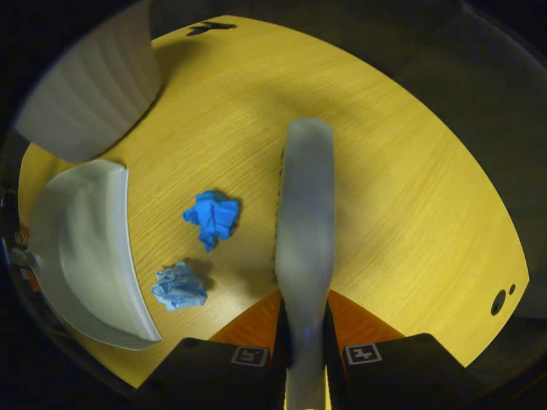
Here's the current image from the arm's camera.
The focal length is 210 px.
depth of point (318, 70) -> Somewhere near 7.7 inches.
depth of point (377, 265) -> Somewhere near 6.1 inches.
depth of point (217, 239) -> Somewhere near 6.3 inches.
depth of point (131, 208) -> Somewhere near 6.5 inches.
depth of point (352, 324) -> Somewhere near 3.2 inches.
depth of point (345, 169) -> Somewhere near 6.7 inches.
